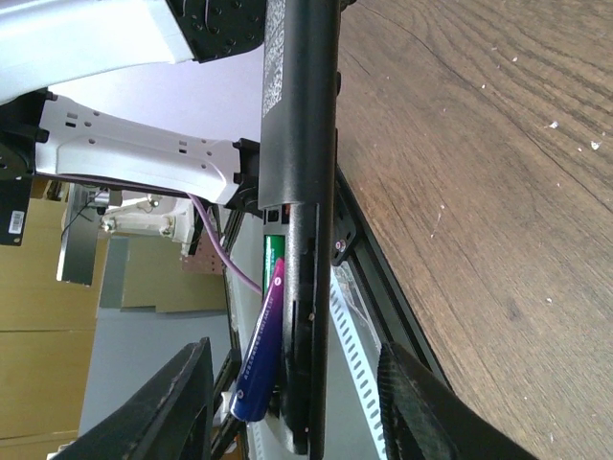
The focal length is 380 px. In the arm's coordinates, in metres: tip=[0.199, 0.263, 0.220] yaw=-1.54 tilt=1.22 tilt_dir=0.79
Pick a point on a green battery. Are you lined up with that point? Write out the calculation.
Green battery: at (273, 241)
Going straight down, the gripper lands at: (310, 364)
Gap right in the picture: about -0.004 m
Gap up in the picture: about 0.033 m
Picture right, in the arm's axes = (cos(yaw), sin(yaw)) = (cos(-1.54), sin(-1.54)) = (0.031, -1.000)
Picture up, in the arm's axes = (-sin(yaw), cos(yaw)) = (1.000, 0.031)
Move = gap right * picture right + gap up * picture up = -0.004 * (0.031, -1.000) + 0.033 * (1.000, 0.031) = (0.033, 0.005) m
Goal = tip + move = (0.199, 0.263) + (0.033, 0.005) = (0.232, 0.268) m
Length of the move = sqrt(0.033^2 + 0.005^2) = 0.033 m
Lined up (within 0.02 m)? 0.033 >= 0.02, so no
